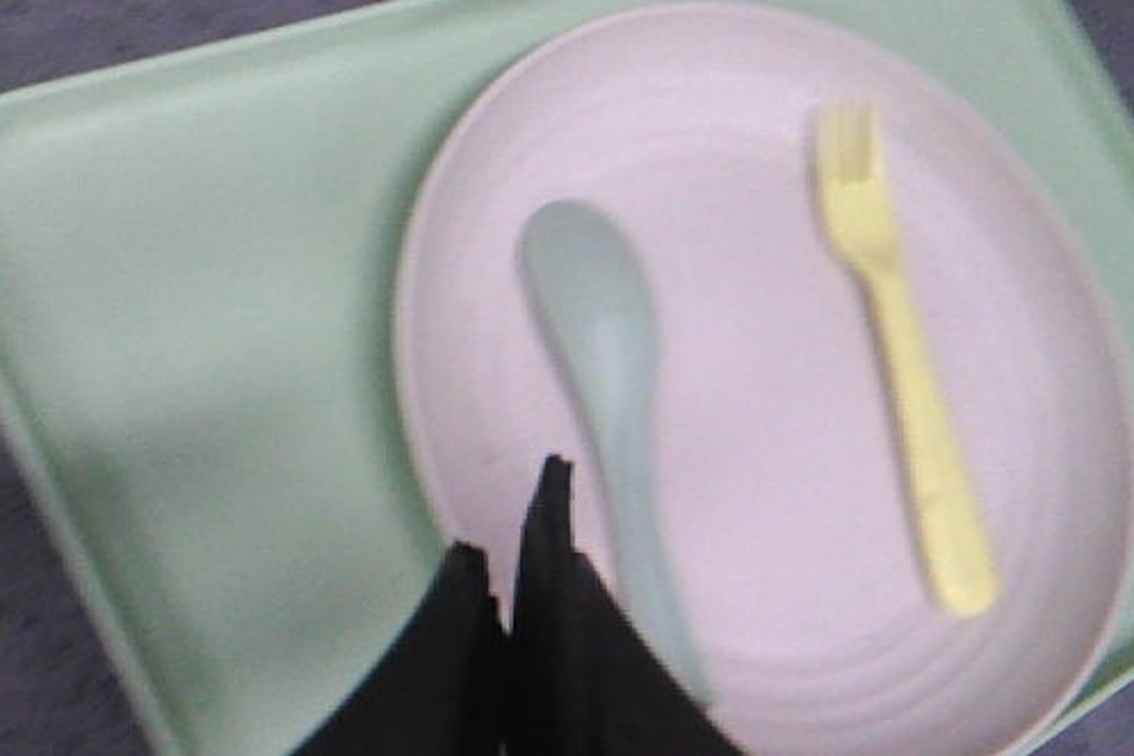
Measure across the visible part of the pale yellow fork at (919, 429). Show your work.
Real size: about 16.0 cm
Edge pixels: (833, 104), (969, 613)
Apparent size = sqrt((969 - 833)^2 + (613 - 104)^2) = 527 px
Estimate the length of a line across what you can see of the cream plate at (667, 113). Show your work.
Real size: about 22.9 cm
Edge pixels: (440, 150), (1114, 604)
Apparent size = sqrt((1114 - 440)^2 + (604 - 150)^2) = 813 px
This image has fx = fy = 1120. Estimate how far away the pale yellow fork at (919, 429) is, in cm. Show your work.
Depth = focal length * real size / apparent size = 1120 * 16.0 / 527 = 34.0 cm
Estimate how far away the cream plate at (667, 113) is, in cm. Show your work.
Depth = focal length * real size / apparent size = 1120 * 22.9 / 813 = 31.5 cm
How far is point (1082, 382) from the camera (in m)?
0.350
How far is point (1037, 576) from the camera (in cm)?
33.4
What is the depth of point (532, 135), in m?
0.309
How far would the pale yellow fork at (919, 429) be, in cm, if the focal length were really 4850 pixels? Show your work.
Depth = focal length * real size / apparent size = 4850 * 16.0 / 527 = 147.2 cm
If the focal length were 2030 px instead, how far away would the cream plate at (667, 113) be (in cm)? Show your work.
Depth = focal length * real size / apparent size = 2030 * 22.9 / 813 = 57.2 cm
